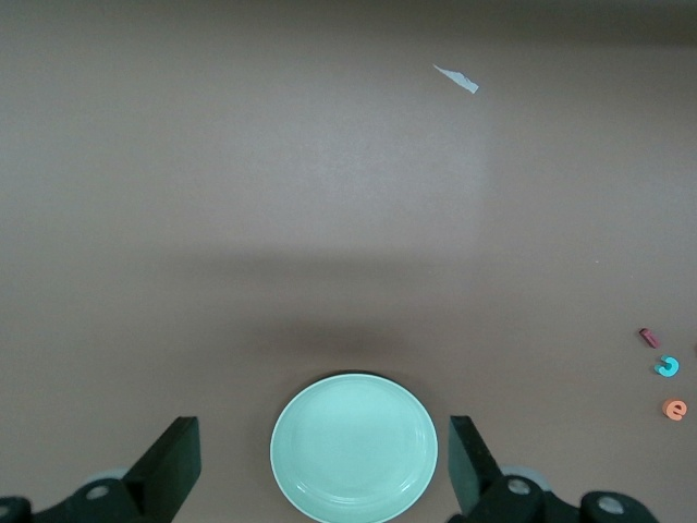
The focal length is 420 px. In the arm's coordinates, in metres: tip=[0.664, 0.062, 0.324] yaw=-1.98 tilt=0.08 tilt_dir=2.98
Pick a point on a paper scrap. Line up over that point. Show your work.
Paper scrap: at (455, 77)
Going straight down, the gripper lands at: (337, 271)
Offset right in the picture ≈ 0.136 m
Offset up in the picture ≈ 0.214 m
Picture right, in the arm's axes = (cos(yaw), sin(yaw)) = (cos(-1.98), sin(-1.98)) = (-0.398, -0.917)
Picture up, in the arm's axes = (-sin(yaw), cos(yaw)) = (0.917, -0.398)
Move = offset right × picture right + offset up × picture up = 0.136 × (-0.398, -0.917) + 0.214 × (0.917, -0.398) = (0.142, -0.210) m
New position = tip + move = (0.664, 0.062) + (0.142, -0.210) = (0.806, -0.148) m
Length of the move = √(0.142² + (-0.210)²) = 0.254 m
Already lined up (within 0.02 m)? 0.254 ≥ 0.02, so no
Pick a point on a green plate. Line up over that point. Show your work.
Green plate: at (353, 447)
Going straight down, the gripper lands at: (337, 271)
Offset right in the picture ≈ 0.016 m
Offset up in the picture ≈ -0.217 m
Picture right, in the arm's axes = (cos(yaw), sin(yaw)) = (cos(-1.98), sin(-1.98)) = (-0.398, -0.917)
Picture up, in the arm's axes = (-sin(yaw), cos(yaw)) = (0.917, -0.398)
Move = offset right × picture right + offset up × picture up = 0.016 × (-0.398, -0.917) + (-0.217) × (0.917, -0.398) = (-0.205, 0.072) m
New position = tip + move = (0.664, 0.062) + (-0.205, 0.072) = (0.459, 0.134) m
Length of the move = √((-0.205)² + 0.072²) = 0.217 m
Already lined up (within 0.02 m)? 0.217 ≥ 0.02, so no
